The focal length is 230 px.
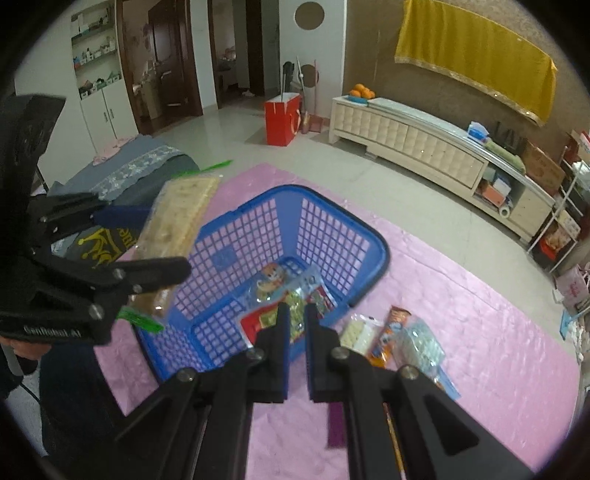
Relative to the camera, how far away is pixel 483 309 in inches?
11.68

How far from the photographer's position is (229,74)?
289.6 cm

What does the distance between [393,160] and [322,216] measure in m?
1.35

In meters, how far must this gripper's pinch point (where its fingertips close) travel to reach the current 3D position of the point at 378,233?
0.15

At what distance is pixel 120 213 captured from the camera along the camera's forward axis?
5.14 inches

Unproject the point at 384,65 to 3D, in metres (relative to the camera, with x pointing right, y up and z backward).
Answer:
(0.650, 1.363, -1.148)

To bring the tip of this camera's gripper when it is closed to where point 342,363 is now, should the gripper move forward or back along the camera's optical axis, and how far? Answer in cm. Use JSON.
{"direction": "back", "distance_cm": 5.6}

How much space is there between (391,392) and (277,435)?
22.7cm

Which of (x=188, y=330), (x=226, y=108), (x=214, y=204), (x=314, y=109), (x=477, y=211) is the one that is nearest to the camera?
(x=188, y=330)

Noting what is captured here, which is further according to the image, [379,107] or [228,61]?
[228,61]

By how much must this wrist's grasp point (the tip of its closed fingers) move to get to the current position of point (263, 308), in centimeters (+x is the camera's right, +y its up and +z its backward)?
(-3.9, -3.1, -12.4)

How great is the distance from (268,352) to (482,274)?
121.4 centimetres

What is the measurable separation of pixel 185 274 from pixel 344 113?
1597mm

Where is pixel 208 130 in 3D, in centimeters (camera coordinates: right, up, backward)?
(-85.3, 115.8, -184.7)

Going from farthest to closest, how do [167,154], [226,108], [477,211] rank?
[226,108]
[477,211]
[167,154]

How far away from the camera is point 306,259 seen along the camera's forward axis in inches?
13.83

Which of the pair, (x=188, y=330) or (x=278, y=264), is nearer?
(x=188, y=330)

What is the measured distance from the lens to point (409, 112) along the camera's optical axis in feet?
3.62

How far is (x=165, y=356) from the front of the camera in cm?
17.1

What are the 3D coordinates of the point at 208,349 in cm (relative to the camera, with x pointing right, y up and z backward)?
(-12.3, -13.7, -27.7)

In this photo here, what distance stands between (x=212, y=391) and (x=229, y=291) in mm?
275

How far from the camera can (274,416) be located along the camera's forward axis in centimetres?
21.9

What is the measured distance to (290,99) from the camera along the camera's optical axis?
1.31m

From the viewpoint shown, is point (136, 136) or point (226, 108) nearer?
point (136, 136)

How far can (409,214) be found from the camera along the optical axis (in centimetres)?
108.1

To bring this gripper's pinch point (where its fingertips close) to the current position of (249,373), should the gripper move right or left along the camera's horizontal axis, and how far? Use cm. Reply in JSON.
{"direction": "left", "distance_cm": 1.8}

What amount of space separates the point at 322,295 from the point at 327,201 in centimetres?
12.8
